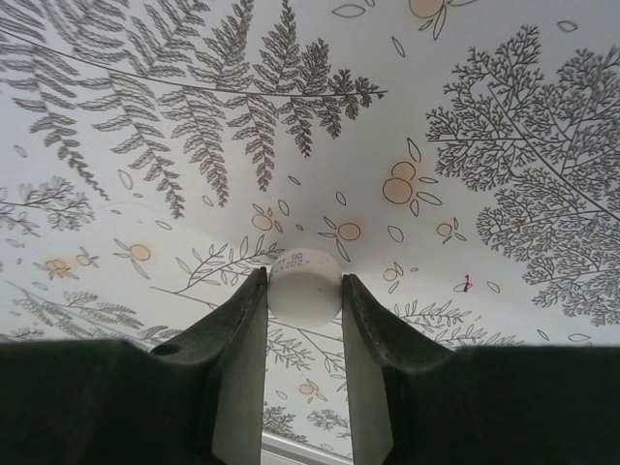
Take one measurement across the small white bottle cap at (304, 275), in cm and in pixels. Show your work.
Actual size ≈ 3.1 cm
Edge pixels: (304, 248), (304, 327)
Apparent size = 327 − 248 = 79 px
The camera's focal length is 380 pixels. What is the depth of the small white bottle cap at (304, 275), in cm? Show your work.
Distance = focal length × actual size ÷ apparent size = 380 × 3.1 ÷ 79 = 14.9 cm
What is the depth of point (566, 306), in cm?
15.7
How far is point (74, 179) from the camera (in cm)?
14.7
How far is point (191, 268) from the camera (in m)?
0.16
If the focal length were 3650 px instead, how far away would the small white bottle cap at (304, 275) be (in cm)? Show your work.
Distance = focal length × actual size ÷ apparent size = 3650 × 3.1 ÷ 79 = 143.2 cm
